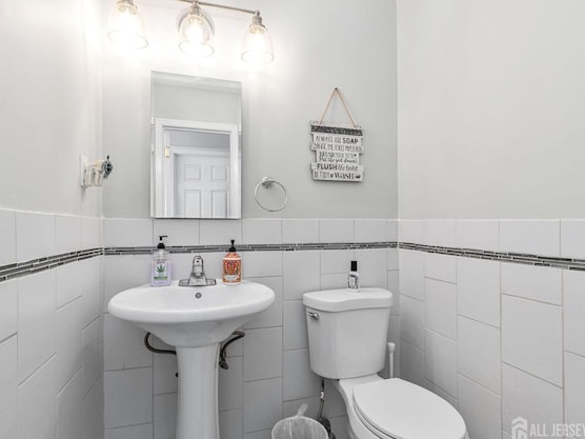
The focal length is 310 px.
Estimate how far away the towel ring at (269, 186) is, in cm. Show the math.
Edges: (269, 176), (269, 212)
Actual size ≈ 17.2 cm
Size in the image = 212 − 176 = 36 px
Depth = focal length × actual size ÷ size in the image = 310 × 17.2 ÷ 36 = 148.1 cm
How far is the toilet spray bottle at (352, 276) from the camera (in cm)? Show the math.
Edges: (353, 260), (353, 289)
Actual size ≈ 14.4 cm
Size in the image = 289 − 260 = 29 px
Depth = focal length × actual size ÷ size in the image = 310 × 14.4 ÷ 29 = 153.9 cm
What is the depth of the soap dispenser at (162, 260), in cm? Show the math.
Edges: (160, 235), (160, 286)
Actual size ≈ 21.3 cm
Size in the image = 286 − 235 = 51 px
Depth = focal length × actual size ÷ size in the image = 310 × 21.3 ÷ 51 = 129.5 cm
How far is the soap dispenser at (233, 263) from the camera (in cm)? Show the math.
Edges: (232, 239), (231, 283)
Actual size ≈ 19.4 cm
Size in the image = √((232 − 231)² + (283 − 239)²) = 44 px
Depth = focal length × actual size ÷ size in the image = 310 × 19.4 ÷ 44 = 136.7 cm
